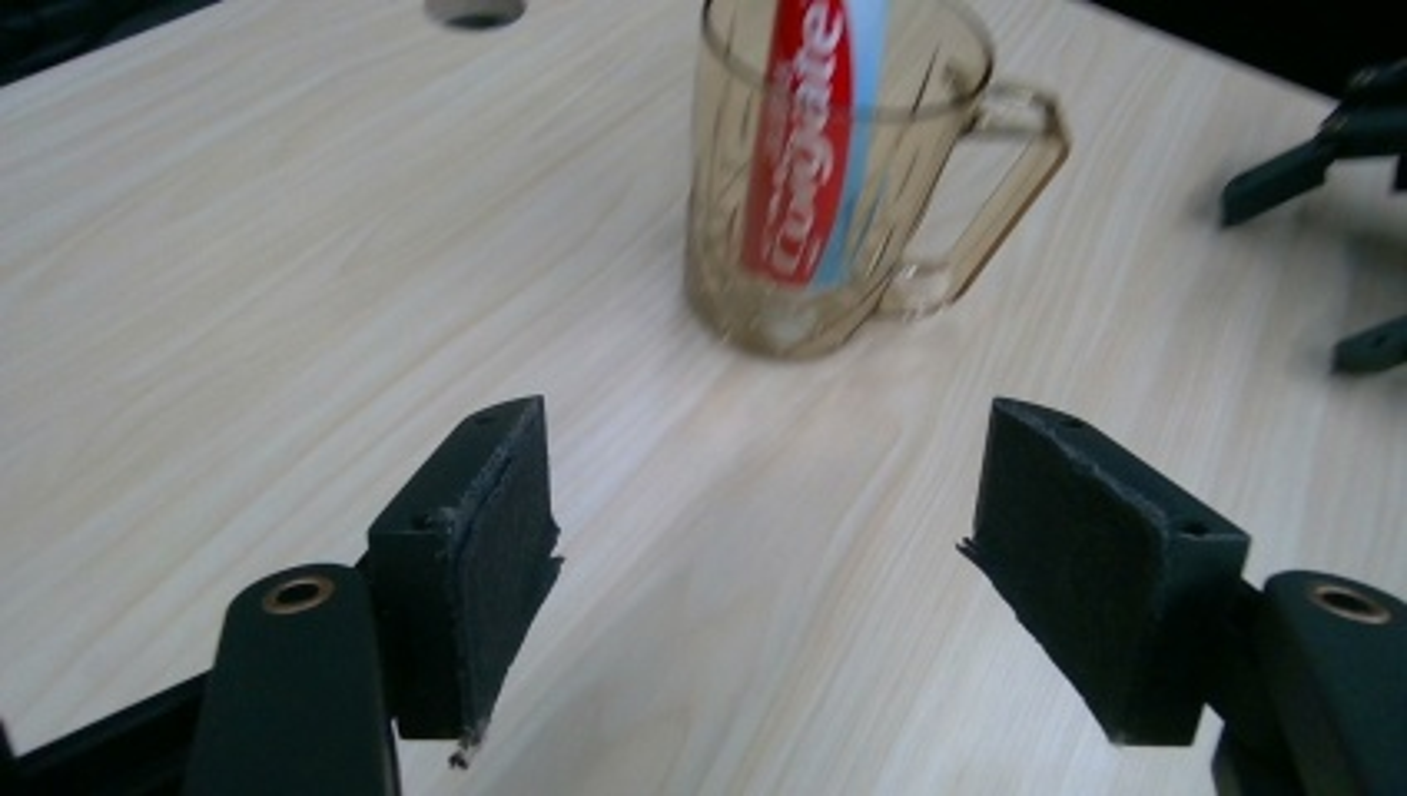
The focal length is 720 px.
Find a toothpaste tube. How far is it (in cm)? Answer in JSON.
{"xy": [827, 34], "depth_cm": 18.3}
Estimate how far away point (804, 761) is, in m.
0.183
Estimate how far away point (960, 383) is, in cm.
25.6
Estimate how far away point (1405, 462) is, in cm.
25.7
